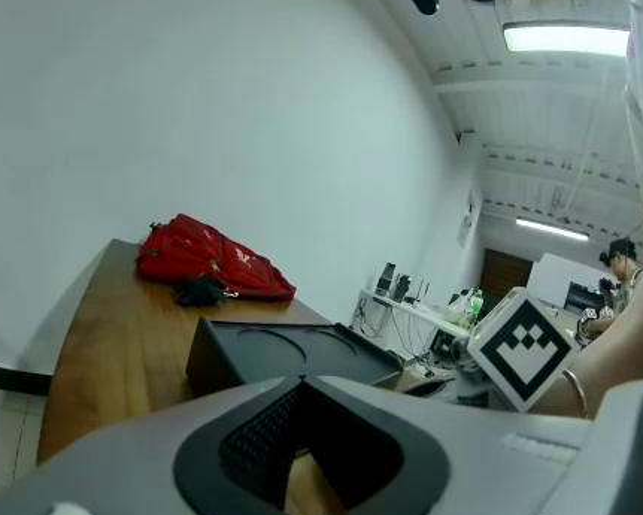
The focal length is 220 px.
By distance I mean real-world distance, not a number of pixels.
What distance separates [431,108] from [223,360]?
2.449 meters

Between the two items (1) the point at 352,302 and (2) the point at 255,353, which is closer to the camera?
(2) the point at 255,353

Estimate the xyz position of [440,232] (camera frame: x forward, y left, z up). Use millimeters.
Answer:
(2341, -1295, 283)

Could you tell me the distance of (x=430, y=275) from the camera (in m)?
2.309

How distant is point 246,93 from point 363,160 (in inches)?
30.75

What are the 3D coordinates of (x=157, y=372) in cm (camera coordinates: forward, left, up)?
(19.7, 18.4, -13.0)

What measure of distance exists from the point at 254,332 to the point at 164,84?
0.879m

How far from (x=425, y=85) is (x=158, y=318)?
2415mm

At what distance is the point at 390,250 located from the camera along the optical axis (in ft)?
5.899

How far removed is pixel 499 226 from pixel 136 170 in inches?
217.51

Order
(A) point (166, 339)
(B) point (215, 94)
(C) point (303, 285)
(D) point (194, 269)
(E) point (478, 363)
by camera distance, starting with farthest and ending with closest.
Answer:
(C) point (303, 285)
(B) point (215, 94)
(D) point (194, 269)
(A) point (166, 339)
(E) point (478, 363)

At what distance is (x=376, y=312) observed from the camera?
1697 mm

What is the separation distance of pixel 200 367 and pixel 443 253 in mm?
2538

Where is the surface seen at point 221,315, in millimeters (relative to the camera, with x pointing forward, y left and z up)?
(417, 201, -118)

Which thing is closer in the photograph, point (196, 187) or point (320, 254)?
point (196, 187)

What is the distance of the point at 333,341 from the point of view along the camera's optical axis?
0.324 metres

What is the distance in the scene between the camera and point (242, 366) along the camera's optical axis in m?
0.175

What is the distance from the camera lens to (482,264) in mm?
5240

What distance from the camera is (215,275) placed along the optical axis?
51.0cm

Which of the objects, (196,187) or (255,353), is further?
(196,187)

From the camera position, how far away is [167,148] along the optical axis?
638mm

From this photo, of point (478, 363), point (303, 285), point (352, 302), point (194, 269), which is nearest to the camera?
point (478, 363)

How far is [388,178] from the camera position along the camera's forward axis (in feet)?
5.086
